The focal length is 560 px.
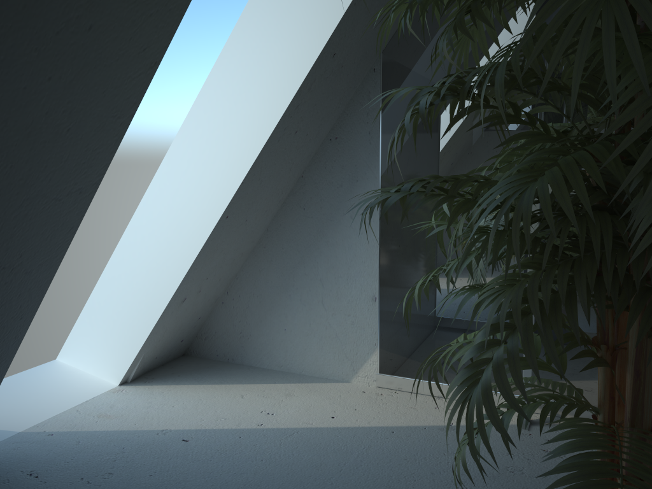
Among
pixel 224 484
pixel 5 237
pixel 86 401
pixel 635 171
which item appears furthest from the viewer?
pixel 86 401

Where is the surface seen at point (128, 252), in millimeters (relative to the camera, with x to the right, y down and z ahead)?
(-799, 32, 2290)

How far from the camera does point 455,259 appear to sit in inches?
39.2

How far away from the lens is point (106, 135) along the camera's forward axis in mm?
1322

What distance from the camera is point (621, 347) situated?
906mm

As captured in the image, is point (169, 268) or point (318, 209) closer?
point (169, 268)

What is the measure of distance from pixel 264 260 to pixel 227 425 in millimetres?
771

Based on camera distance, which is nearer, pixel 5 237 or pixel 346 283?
pixel 5 237

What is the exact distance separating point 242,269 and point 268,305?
8.1 inches

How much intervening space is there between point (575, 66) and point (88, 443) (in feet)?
6.28

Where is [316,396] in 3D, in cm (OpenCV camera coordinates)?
(-4, 62, 229)

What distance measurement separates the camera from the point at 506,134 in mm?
2049

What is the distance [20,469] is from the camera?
68.7 inches

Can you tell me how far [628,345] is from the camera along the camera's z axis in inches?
33.3

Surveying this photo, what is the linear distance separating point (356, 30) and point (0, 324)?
1.42 m

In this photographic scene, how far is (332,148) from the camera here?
7.67 ft

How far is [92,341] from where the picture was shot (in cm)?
244

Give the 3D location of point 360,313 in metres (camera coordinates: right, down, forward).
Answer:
(0.14, 0.29, 2.38)

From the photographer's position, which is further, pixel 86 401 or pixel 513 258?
pixel 86 401

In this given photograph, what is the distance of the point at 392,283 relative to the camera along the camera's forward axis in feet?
7.55

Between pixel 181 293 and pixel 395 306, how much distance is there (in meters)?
0.87

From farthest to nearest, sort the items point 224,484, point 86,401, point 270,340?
point 270,340
point 86,401
point 224,484

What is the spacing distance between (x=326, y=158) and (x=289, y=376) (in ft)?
3.19
